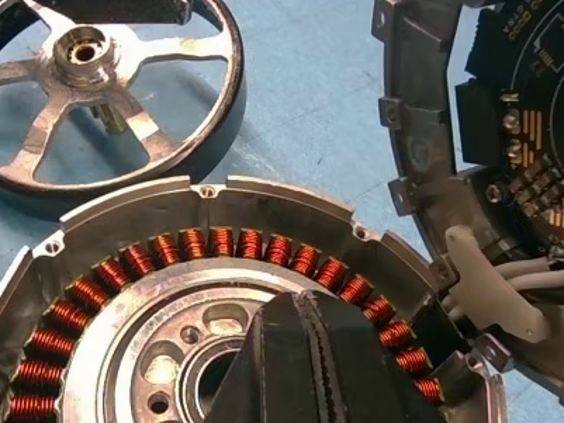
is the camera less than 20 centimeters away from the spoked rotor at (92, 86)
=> yes
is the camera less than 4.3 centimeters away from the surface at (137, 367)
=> no
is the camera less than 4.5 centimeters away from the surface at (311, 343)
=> no
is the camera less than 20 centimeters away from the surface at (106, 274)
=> yes
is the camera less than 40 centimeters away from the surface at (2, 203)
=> yes
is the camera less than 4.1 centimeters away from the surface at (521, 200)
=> no
